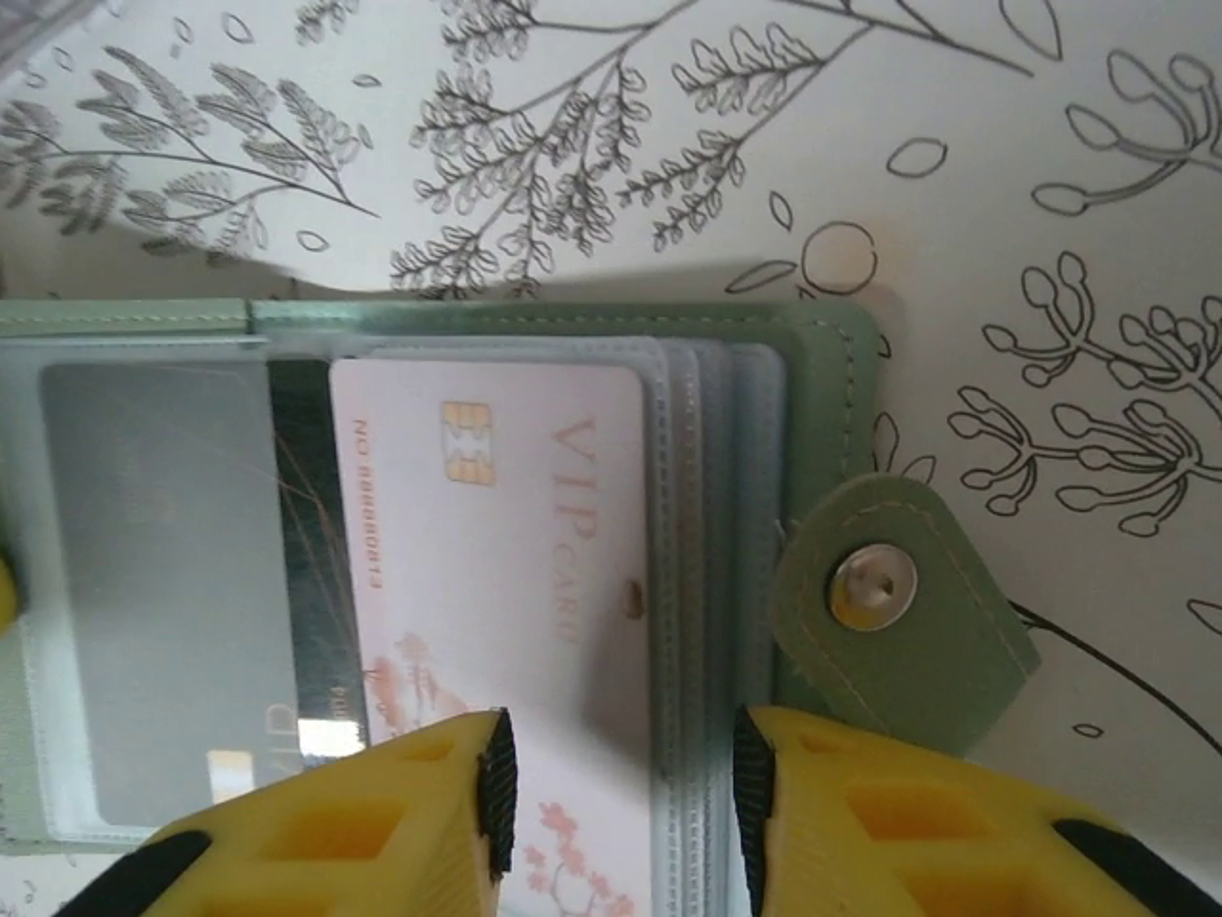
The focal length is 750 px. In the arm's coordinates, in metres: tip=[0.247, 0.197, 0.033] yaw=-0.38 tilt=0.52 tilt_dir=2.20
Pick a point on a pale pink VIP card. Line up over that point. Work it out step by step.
Pale pink VIP card: pixel (516, 553)
Where the gripper would land: (640, 725)
Gap right in the picture ≈ -0.017 m
Gap up in the picture ≈ 0.022 m
Picture right, in the arm's axes = (cos(yaw), sin(yaw)) = (cos(-0.38), sin(-0.38)) = (0.929, -0.371)
Picture up, in the arm's axes = (-sin(yaw), cos(yaw)) = (0.371, 0.929)
Move = gap right × picture right + gap up × picture up = -0.017 × (0.929, -0.371) + 0.022 × (0.371, 0.929) = (-0.008, 0.027) m
Target = tip + move = (0.247, 0.197) + (-0.008, 0.027) = (0.239, 0.224) m
Length of the move = √((-0.008)² + 0.027²) = 0.028 m
Lined up already (within 0.02 m)? 0.028 ≥ 0.02, so no
